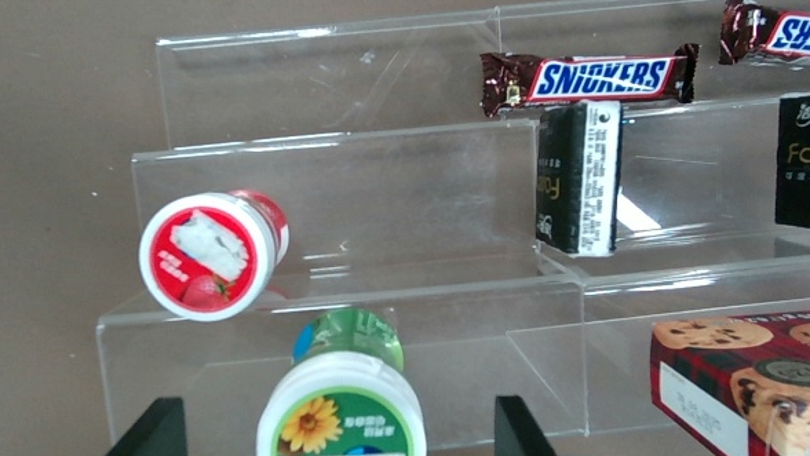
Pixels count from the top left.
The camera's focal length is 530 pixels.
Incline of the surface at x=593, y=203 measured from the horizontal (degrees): 5°
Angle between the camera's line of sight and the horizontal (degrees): 82°
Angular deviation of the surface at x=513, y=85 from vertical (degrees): 70°
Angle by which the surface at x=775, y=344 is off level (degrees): 88°
